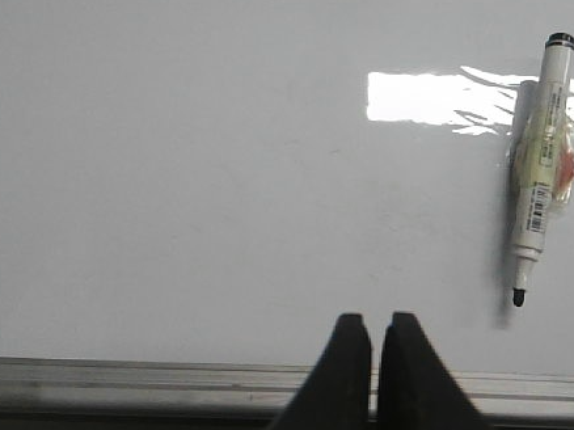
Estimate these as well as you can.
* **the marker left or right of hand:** Right.
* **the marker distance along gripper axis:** 21 cm.
